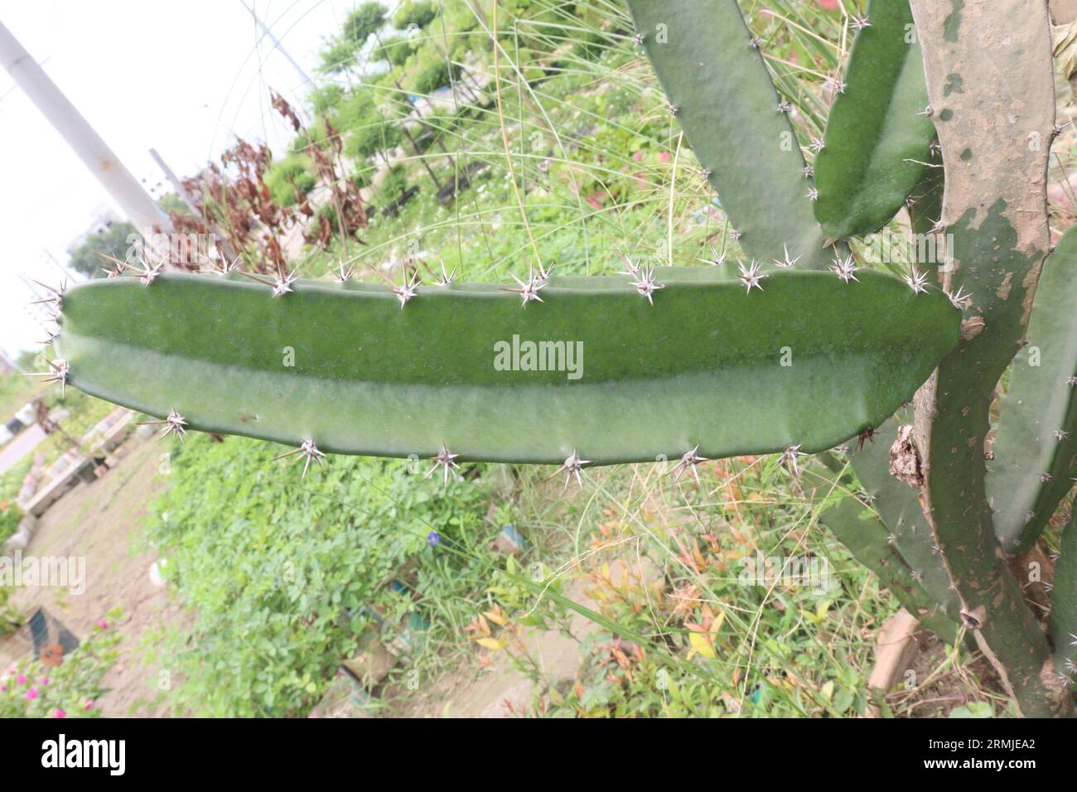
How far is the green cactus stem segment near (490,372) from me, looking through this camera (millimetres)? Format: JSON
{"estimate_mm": 348}
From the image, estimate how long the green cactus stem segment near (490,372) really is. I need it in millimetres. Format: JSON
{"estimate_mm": 330}
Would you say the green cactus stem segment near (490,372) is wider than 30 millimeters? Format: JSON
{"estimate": true}
